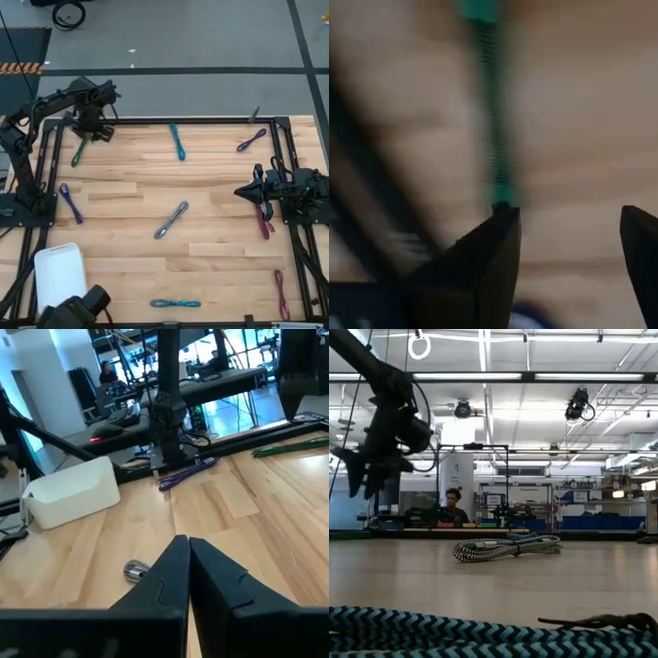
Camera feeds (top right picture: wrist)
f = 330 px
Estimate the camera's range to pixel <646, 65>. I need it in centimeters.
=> 14.8cm
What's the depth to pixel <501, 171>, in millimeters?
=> 202mm
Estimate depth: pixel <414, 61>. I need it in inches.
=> 7.2in
